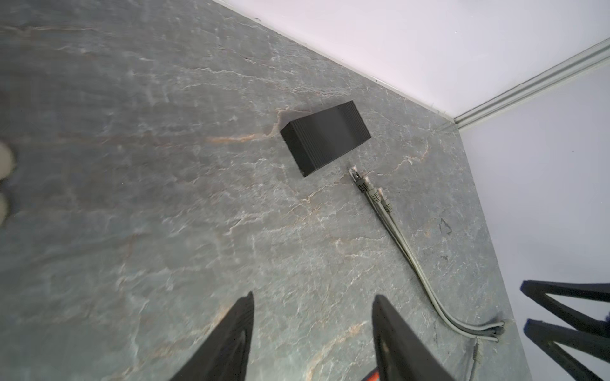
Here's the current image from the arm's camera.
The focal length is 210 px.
- 7.3 inches — is pixel 163,13 closer than that to the camera?
A) Yes B) No
- B) No
- Please determine how far apart pixel 212,277 and pixel 173,173 are.
- 4 inches
- How far does pixel 167,232 lie from the point of view of this shot?
A) 8 inches B) 4 inches
- A) 8 inches
- If I'm looking through this camera, how far away is pixel 536,262?
A) 12 inches B) 4 inches C) 7 inches D) 21 inches
- D) 21 inches
- Depth of pixel 212,277 from the viewer?
A) 15 inches B) 8 inches
- B) 8 inches
- depth of pixel 173,173
A) 8 inches B) 4 inches
- A) 8 inches
- How far from the camera would you say pixel 439,74 is?
A) 20 inches B) 33 inches
- A) 20 inches
- Now find how far pixel 163,13 is from pixel 439,74.
A) 4 inches B) 7 inches C) 12 inches D) 21 inches
- D) 21 inches
